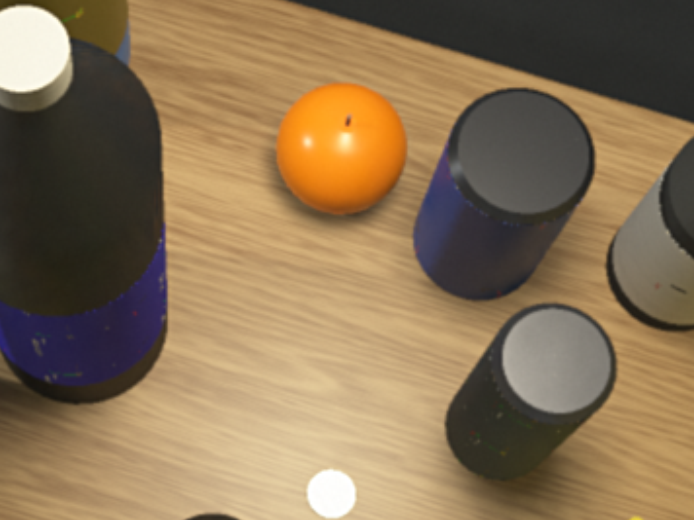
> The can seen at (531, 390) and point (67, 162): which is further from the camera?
the can seen at (531, 390)
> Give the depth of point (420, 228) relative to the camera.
807 millimeters
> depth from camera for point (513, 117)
729 millimeters
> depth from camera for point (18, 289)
614 millimeters
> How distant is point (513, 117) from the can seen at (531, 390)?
129 millimeters
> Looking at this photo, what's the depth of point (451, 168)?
722 millimeters
